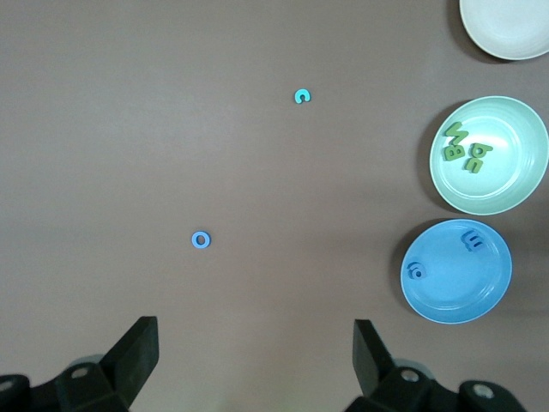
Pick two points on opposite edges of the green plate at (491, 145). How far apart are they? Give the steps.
Actual size ≈ 19.9 cm
Edge pixels: (445, 199), (534, 110)
Size in pixels = sqrt((534 - 445)^2 + (199 - 110)^2) = 126 px
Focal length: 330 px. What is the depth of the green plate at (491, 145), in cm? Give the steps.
Distance from the camera = focal length * actual size / size in pixels = 330 * 19.9 / 126 = 52.1 cm
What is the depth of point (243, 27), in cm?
54.8
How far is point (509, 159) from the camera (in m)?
0.571
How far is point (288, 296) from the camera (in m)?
0.630
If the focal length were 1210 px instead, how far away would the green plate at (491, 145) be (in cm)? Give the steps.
Distance from the camera = focal length * actual size / size in pixels = 1210 * 19.9 / 126 = 191.1 cm
